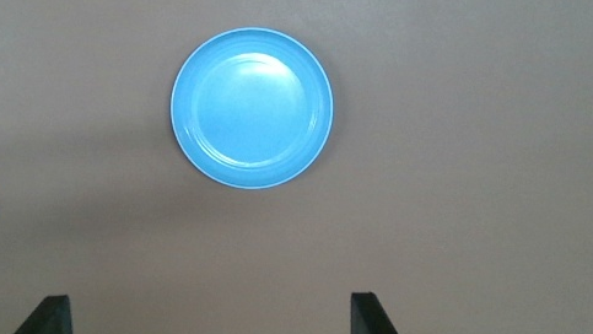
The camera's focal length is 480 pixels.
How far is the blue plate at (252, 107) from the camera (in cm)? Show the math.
Real span ≈ 19.9 cm
Edge pixels: (170, 108), (333, 108)
Apparent span = 333 − 170 = 163 px
Distance from the camera = focal length × real span / apparent span = 480 × 19.9 / 163 = 58.6 cm
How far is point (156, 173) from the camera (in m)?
0.616
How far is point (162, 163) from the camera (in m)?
0.614
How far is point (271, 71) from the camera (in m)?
0.591
